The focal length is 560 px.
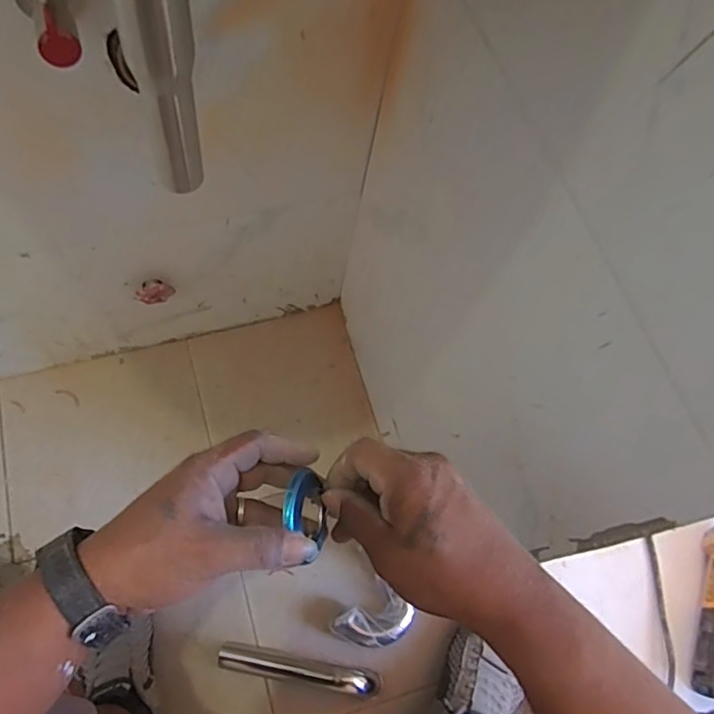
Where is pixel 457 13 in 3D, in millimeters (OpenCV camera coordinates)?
(73, -258, 457)

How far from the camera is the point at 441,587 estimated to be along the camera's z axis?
0.301 metres

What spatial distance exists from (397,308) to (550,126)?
1.138 ft

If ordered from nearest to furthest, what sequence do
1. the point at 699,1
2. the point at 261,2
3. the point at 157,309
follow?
the point at 699,1
the point at 261,2
the point at 157,309

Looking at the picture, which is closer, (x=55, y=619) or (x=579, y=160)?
(x=55, y=619)

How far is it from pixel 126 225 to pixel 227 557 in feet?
1.581

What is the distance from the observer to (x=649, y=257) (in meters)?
0.316

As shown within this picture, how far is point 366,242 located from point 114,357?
17.34 inches

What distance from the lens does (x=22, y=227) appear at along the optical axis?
0.594m

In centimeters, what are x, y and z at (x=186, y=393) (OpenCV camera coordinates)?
(-27.3, 5.8, 86.8)

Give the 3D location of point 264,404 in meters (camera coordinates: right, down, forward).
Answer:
(-0.150, 0.077, 0.883)

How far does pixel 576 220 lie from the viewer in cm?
36.1

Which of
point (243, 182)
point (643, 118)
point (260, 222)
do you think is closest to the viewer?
point (643, 118)

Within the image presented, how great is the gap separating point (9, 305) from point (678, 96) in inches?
28.47

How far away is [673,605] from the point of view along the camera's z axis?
0.793 meters

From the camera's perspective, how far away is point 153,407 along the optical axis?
2.796ft

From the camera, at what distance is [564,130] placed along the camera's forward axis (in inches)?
14.05

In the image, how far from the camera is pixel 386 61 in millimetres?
582

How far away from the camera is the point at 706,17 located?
264 mm

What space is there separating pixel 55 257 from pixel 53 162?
0.451 ft

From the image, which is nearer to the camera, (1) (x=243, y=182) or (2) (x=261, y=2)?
(2) (x=261, y=2)

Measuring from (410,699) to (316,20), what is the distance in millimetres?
770

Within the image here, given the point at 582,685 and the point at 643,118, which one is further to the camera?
the point at 643,118
